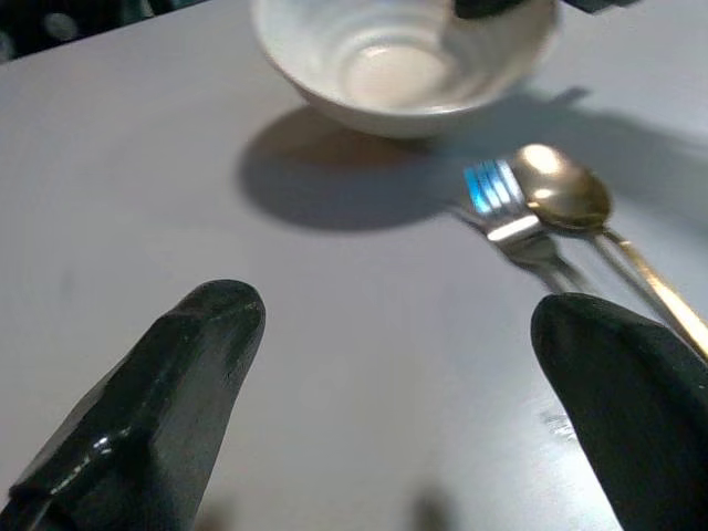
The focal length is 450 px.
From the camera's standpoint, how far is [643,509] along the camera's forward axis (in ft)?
0.228

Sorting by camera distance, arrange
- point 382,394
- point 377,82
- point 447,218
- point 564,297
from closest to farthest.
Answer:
point 564,297 < point 382,394 < point 447,218 < point 377,82

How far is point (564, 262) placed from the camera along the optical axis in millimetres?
204

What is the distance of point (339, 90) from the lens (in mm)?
278

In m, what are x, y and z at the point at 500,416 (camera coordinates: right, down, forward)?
(0.051, 0.055, 0.165)

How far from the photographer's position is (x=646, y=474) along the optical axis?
0.224 ft

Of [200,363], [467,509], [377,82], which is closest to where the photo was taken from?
[200,363]

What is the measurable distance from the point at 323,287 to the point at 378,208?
0.188 ft

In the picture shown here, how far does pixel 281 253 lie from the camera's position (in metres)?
0.236

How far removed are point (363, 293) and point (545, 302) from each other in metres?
0.119

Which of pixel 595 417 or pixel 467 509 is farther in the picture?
pixel 467 509

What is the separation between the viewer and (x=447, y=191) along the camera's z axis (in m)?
0.245

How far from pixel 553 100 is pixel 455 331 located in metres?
0.180

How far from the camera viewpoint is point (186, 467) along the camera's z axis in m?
0.070

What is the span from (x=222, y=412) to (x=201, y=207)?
8.22 inches

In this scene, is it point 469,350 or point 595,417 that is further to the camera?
point 469,350

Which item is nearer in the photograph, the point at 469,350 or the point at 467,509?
the point at 467,509

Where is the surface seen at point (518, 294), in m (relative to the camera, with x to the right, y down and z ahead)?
(0.069, 0.013, 0.197)

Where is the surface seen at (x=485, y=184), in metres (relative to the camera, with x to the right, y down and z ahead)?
(0.064, -0.041, 0.234)

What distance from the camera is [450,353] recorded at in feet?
0.604

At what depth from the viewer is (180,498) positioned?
6.9 cm

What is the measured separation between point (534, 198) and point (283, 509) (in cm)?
17.5

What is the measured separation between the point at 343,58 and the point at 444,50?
2.53 inches
